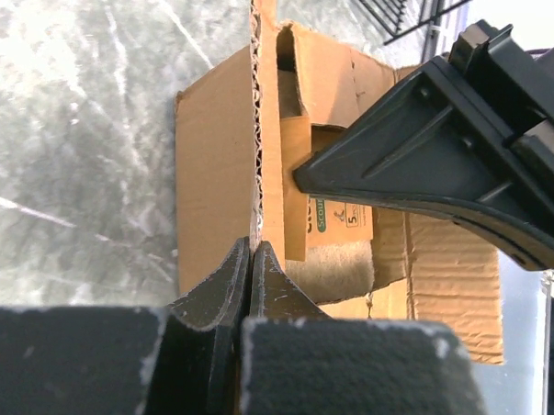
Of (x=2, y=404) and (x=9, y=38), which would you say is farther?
(x=9, y=38)

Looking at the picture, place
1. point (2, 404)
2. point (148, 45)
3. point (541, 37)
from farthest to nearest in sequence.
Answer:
point (541, 37) > point (148, 45) > point (2, 404)

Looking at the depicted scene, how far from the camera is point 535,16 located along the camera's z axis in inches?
27.18

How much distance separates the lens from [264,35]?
0.471 ft

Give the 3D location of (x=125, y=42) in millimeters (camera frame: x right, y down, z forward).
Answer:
(-118, -129, 275)

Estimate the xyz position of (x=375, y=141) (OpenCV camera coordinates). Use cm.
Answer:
(4.7, -3.1, 17.3)

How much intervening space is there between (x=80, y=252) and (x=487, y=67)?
259 millimetres

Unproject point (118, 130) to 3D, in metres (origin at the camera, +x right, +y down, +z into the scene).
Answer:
(-0.120, -0.058, 0.267)

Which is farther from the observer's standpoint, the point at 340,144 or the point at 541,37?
the point at 541,37

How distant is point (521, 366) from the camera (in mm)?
686

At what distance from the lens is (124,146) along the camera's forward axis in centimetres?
27.0

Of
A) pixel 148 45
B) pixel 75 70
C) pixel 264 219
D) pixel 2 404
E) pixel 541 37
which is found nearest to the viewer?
pixel 2 404

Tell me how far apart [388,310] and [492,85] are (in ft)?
0.43

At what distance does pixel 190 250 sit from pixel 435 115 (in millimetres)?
170

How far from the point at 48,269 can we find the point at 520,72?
0.915 ft

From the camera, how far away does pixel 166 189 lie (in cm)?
28.8

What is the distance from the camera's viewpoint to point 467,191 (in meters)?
0.16

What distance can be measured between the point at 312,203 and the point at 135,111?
16.0 cm

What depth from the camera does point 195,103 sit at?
24.3cm

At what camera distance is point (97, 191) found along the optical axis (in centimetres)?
25.5

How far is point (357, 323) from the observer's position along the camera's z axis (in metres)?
0.03

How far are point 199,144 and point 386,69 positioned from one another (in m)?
0.13

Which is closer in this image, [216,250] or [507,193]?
[507,193]
